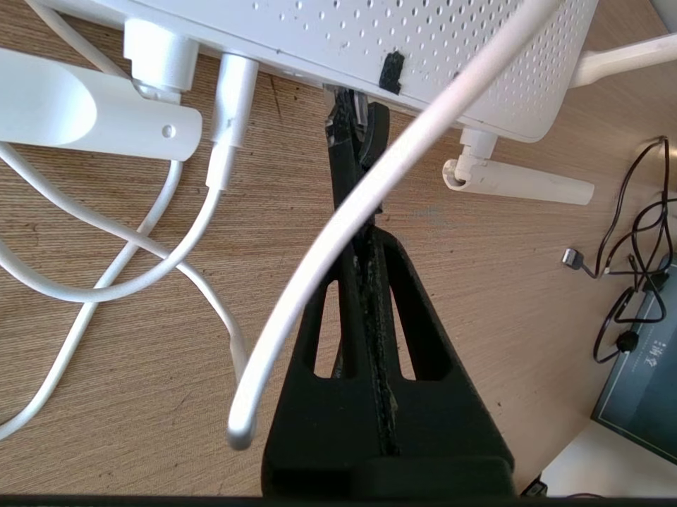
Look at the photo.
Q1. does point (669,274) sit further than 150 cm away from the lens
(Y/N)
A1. N

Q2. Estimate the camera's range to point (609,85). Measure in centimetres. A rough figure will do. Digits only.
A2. 36

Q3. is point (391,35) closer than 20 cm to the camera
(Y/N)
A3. Y

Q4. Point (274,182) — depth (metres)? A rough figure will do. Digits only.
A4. 0.16

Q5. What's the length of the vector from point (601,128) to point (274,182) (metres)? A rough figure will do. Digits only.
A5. 0.33

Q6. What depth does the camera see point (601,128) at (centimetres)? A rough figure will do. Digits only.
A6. 38

